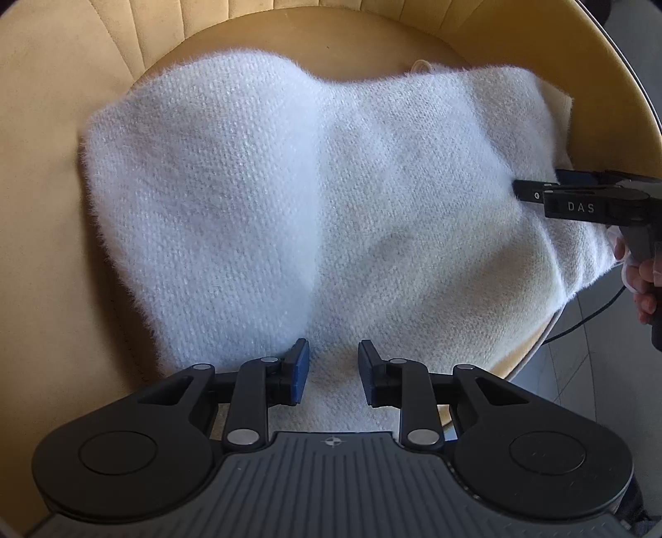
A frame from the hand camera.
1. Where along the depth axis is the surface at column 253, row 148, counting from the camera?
About 12.4 cm
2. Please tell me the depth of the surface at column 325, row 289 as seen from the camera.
About 15.4 cm
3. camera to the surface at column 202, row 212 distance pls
About 12.1 cm
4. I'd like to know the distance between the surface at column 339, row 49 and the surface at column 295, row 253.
About 21.6 cm
